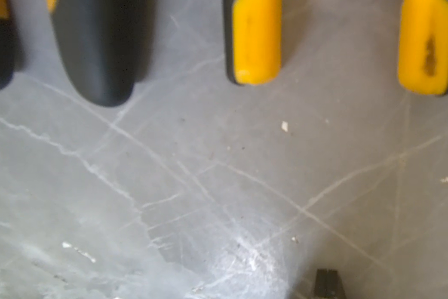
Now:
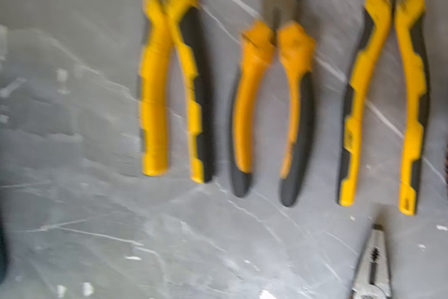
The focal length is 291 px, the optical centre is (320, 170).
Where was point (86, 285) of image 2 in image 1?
out of view
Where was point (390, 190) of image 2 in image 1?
[377, 37]
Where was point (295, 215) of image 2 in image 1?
[148, 133]
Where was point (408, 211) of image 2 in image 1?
[433, 82]
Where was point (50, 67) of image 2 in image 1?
out of view
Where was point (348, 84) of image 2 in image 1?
out of view
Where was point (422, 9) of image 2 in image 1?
out of view
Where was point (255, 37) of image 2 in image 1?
out of view
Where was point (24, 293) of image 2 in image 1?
out of view
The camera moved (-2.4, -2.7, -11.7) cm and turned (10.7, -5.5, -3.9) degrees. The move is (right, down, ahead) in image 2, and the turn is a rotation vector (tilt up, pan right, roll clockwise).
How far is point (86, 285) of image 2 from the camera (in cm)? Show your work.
Same point in image 1: out of view, so can't triangulate
Depth by eye ~ 25.1 cm
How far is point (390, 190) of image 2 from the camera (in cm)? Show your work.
Same point in image 1: (377, 37)
Lens distortion: small, but non-square pixels can throw off triangulation
Depth by eye ~ 19.1 cm
